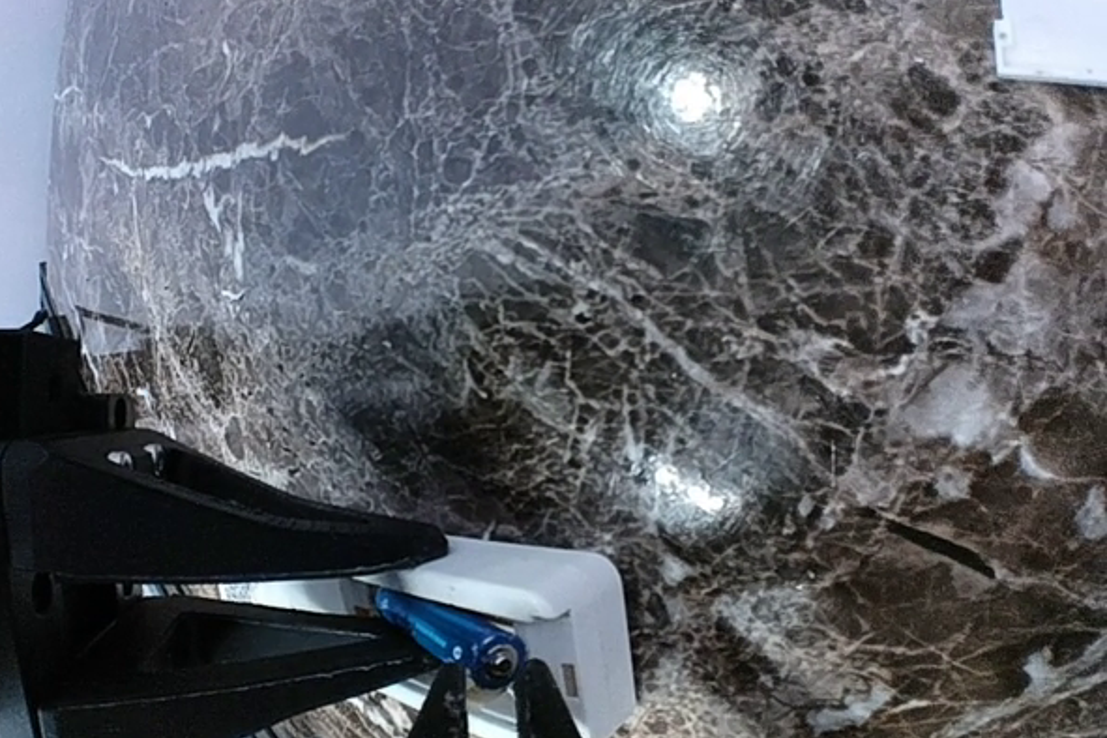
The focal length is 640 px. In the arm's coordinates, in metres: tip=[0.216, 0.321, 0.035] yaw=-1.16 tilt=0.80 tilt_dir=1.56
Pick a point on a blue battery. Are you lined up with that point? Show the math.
Blue battery: pixel (456, 635)
Going straight down, the gripper lands at: (509, 675)
Gap right in the picture ~ -0.010 m
Gap up in the picture ~ 0.003 m
Picture right, in the arm's axes = (cos(yaw), sin(yaw)) = (cos(-1.16), sin(-1.16)) = (0.399, -0.917)
Picture up, in the arm's axes = (-sin(yaw), cos(yaw)) = (0.917, 0.399)
Move = gap right * picture right + gap up * picture up = -0.010 * (0.399, -0.917) + 0.003 * (0.917, 0.399) = (-0.001, 0.010) m
Goal = tip + move = (0.216, 0.321) + (-0.001, 0.010) = (0.215, 0.331) m
Distance to move = sqrt((-0.001)**2 + 0.010**2) = 0.010 m
Lined up (within 0.02 m)? 0.010 < 0.02, so yes
